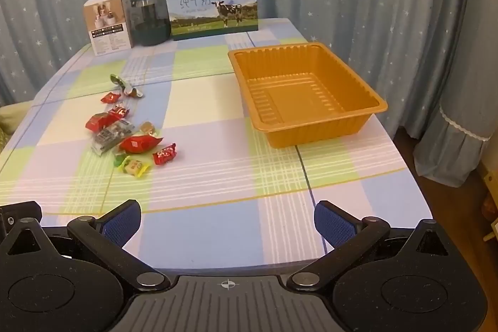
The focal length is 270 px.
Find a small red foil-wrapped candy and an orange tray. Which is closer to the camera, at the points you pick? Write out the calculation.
Small red foil-wrapped candy: pixel (166, 153), depth ≈ 39.6 cm
Orange tray: pixel (302, 94), depth ≈ 51.3 cm
Compare the depths: 39.6 < 51.3
Closer to the camera: small red foil-wrapped candy
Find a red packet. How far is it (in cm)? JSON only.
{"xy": [136, 144], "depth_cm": 40.6}
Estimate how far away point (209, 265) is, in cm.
27.5
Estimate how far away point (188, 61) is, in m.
0.656
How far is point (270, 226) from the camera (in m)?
0.307
